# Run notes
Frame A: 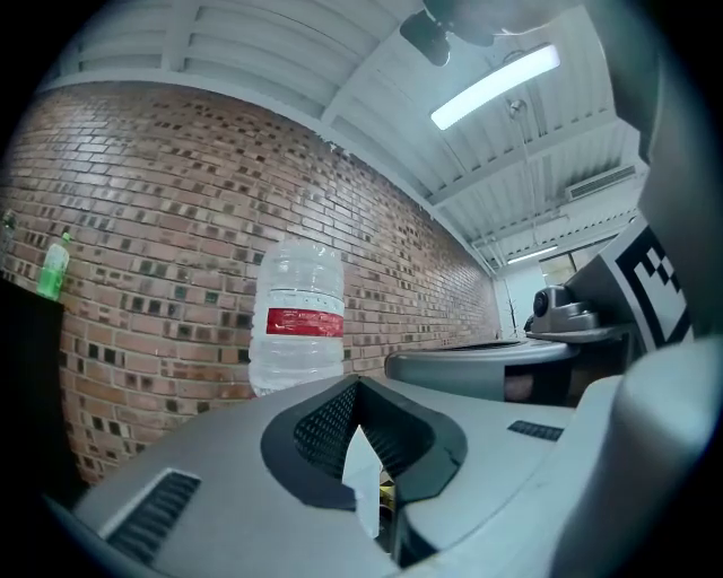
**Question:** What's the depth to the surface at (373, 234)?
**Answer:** I'd say 108 centimetres.

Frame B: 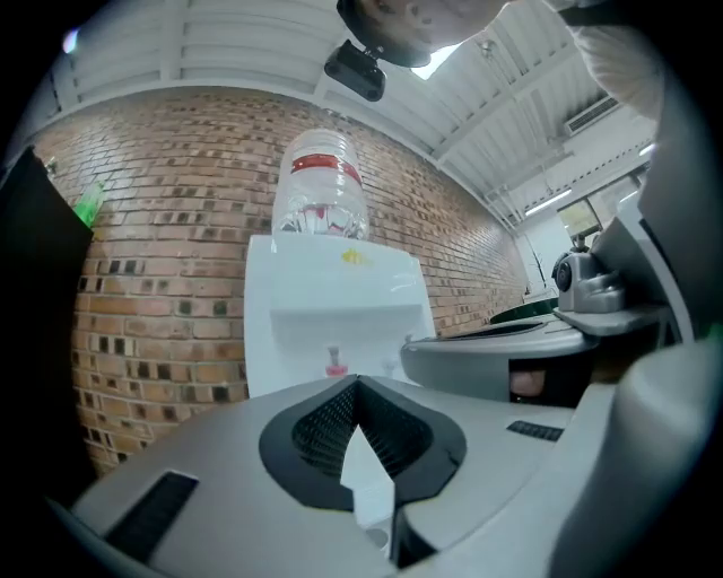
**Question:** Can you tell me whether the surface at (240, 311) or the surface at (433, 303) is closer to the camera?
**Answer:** The surface at (240, 311), I think.

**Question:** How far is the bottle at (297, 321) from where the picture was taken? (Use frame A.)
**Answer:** Around 33 centimetres.

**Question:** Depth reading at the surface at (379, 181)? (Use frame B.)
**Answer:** Maybe 102 centimetres.

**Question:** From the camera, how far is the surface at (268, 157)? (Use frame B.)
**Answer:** About 64 centimetres.

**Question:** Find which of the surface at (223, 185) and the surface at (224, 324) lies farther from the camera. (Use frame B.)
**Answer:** The surface at (223, 185), by depth.

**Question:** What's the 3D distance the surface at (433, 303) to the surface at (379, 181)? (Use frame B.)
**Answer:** About 84 centimetres apart.

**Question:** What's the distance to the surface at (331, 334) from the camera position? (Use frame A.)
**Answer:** Looks like 37 centimetres.

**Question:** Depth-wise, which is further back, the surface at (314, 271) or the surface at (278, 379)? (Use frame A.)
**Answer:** The farther one is the surface at (314, 271).

